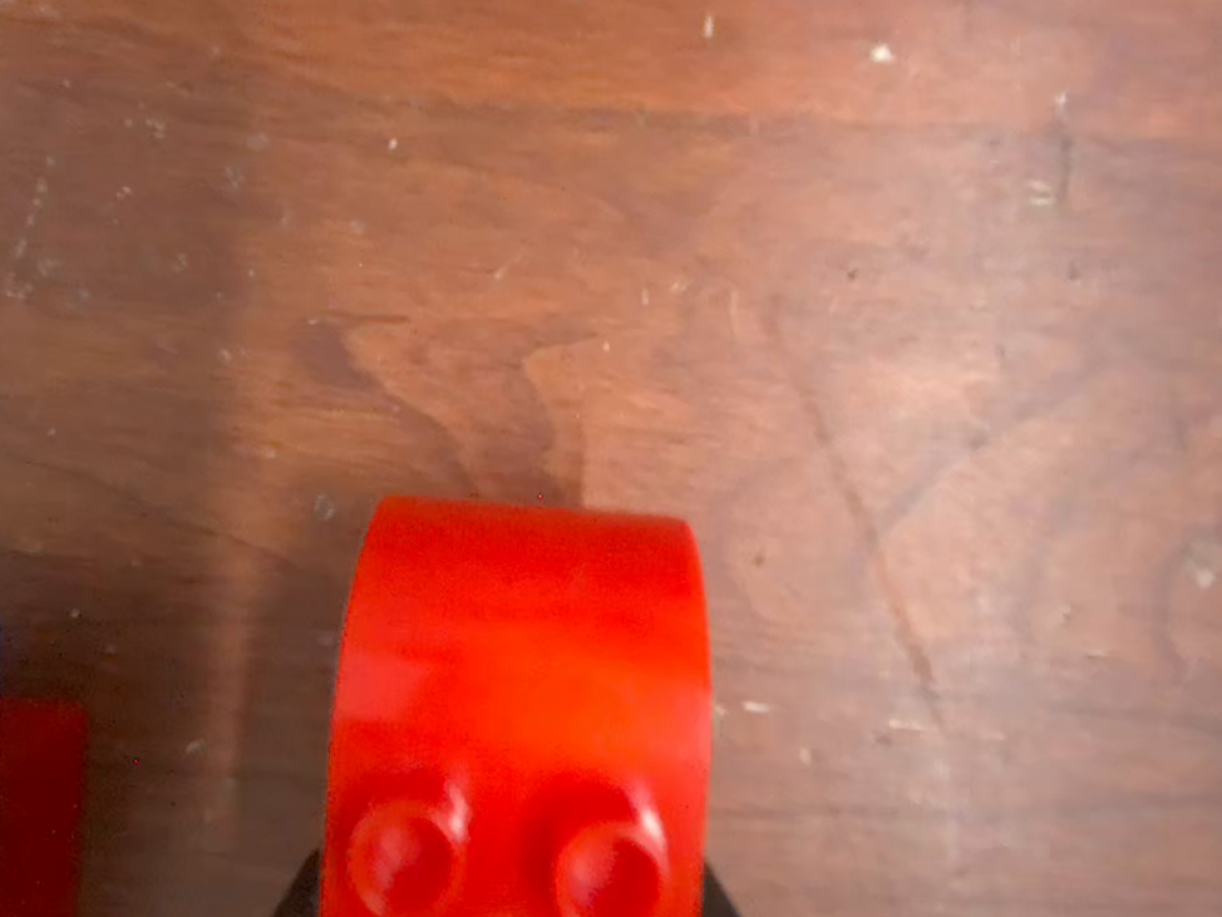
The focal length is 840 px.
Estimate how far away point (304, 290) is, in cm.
11.1
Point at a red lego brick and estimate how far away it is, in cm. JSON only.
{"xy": [573, 819], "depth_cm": 7.0}
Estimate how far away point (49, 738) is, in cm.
10.6
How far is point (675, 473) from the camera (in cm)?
10.8
